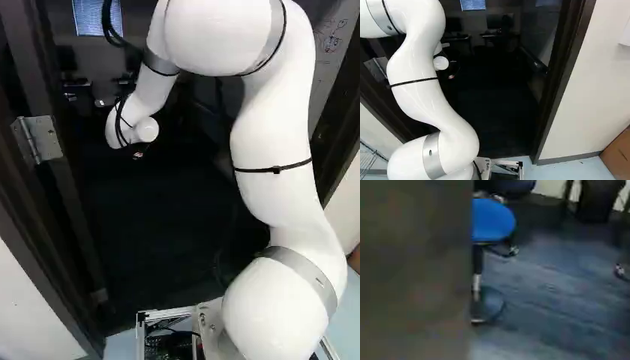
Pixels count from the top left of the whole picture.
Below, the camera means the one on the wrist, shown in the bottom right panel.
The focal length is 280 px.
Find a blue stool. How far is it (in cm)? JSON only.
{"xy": [492, 223], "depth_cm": 120.8}
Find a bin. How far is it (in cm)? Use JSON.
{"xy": [598, 195], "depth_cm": 248.0}
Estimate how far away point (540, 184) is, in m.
2.831
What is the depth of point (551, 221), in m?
2.598
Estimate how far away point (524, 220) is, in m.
2.580
